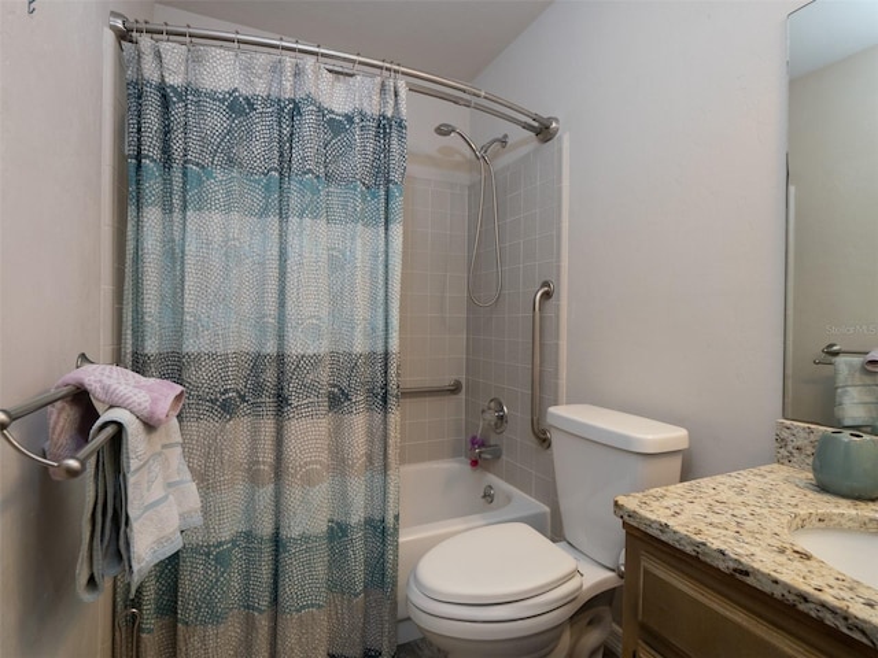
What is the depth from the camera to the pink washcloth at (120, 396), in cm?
75.7
